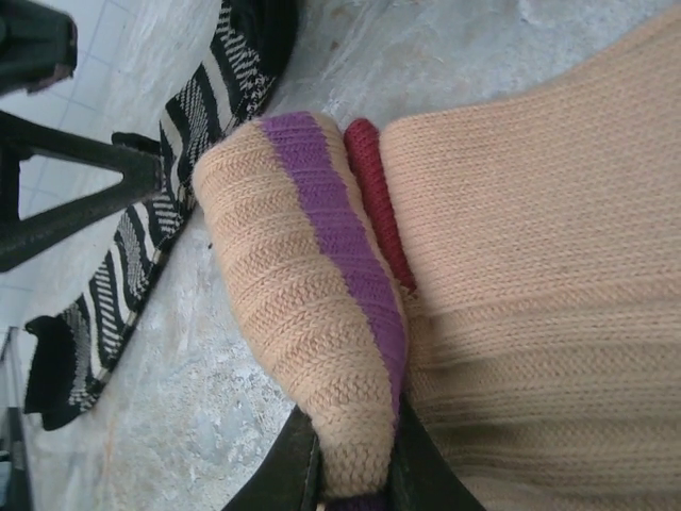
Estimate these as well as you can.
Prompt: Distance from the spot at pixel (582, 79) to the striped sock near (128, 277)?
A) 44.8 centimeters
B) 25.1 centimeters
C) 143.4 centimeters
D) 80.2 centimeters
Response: B)

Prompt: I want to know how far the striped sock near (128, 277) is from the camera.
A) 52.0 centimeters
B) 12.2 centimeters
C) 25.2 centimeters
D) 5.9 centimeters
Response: C)

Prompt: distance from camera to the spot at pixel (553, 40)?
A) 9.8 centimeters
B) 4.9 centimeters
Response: A)

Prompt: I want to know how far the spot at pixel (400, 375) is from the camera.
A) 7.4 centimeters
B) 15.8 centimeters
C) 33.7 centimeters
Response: A)

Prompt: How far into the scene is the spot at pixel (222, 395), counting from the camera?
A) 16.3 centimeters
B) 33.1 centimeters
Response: A)

